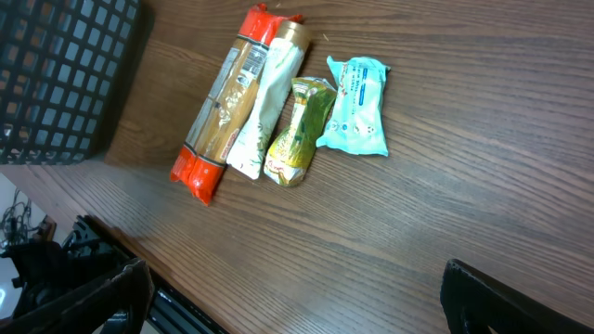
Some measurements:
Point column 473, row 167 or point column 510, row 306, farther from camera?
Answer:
point column 473, row 167
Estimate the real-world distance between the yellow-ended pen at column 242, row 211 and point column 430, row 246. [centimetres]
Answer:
not visible
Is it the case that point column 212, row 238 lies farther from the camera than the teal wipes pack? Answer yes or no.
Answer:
yes
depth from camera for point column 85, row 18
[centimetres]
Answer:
46.4 centimetres
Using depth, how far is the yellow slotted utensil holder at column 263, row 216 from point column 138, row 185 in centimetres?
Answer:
not visible
